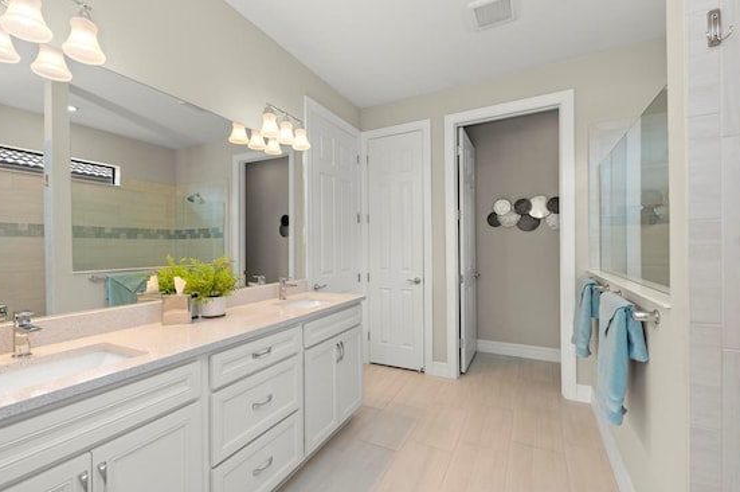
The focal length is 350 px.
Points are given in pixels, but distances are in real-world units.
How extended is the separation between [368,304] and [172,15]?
9.09 feet

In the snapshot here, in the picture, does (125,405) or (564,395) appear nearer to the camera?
(125,405)

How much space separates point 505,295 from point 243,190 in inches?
120

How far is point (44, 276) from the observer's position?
1237mm

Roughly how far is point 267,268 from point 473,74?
235 cm

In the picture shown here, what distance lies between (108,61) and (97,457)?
1541mm

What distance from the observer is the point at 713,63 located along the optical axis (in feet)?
3.15

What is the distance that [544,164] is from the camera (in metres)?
3.71

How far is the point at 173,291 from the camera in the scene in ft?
5.40

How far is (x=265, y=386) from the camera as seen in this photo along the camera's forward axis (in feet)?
5.11

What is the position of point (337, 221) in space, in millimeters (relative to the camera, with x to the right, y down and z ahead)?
(-304, -228, 3153)

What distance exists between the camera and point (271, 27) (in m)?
2.28

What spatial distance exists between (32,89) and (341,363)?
6.40 feet

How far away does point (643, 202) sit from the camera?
1.61m

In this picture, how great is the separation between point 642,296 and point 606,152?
1406mm

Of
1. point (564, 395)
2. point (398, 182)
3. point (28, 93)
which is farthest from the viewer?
point (398, 182)

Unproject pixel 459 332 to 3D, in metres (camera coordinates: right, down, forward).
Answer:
(0.82, 0.80, 3.28)

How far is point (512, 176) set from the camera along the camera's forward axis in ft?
12.6

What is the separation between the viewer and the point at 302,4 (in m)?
2.07

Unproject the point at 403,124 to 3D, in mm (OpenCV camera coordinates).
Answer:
(317, -1188, 3393)

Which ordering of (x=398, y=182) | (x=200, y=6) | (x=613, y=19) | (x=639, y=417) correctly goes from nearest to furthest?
1. (x=639, y=417)
2. (x=200, y=6)
3. (x=613, y=19)
4. (x=398, y=182)

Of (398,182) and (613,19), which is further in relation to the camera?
(398,182)

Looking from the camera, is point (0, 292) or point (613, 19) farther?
point (613, 19)
